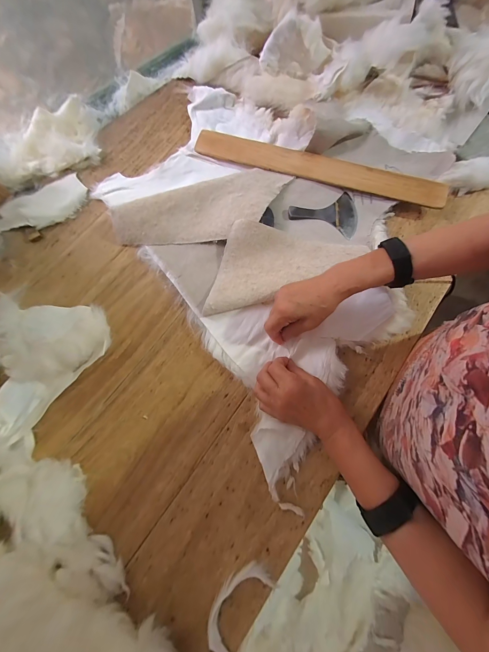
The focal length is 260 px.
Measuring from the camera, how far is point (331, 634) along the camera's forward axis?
86.8 centimetres

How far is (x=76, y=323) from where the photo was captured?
42.7 centimetres

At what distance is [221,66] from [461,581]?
3.141 ft

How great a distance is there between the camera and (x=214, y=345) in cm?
42.2

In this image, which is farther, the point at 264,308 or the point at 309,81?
the point at 309,81

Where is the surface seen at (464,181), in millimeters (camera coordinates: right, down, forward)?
(442, -291, 448)

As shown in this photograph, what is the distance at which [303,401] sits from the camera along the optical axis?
334mm

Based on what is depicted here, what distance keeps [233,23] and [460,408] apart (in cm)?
87.2

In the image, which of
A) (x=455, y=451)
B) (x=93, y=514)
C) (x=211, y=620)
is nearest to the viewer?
(x=455, y=451)

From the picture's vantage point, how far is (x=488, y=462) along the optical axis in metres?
0.19

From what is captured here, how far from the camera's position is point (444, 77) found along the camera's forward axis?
19.30 inches

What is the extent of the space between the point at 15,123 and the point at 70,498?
2.08 m

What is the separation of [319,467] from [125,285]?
42.7 centimetres

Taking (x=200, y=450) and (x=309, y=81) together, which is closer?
(x=200, y=450)

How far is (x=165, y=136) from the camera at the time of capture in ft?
1.87

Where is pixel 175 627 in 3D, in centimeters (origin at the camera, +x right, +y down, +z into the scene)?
(-7.4, 34.0, 35.0)

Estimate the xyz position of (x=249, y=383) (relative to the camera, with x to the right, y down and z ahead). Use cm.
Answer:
(1.2, 8.1, 40.4)

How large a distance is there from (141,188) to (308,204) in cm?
33.8

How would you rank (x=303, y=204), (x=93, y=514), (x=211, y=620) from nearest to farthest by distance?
(x=211, y=620) < (x=93, y=514) < (x=303, y=204)

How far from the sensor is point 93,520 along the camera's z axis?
0.39 m

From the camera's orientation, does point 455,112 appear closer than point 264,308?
No

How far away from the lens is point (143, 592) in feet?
1.20

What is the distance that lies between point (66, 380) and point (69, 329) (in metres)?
0.08
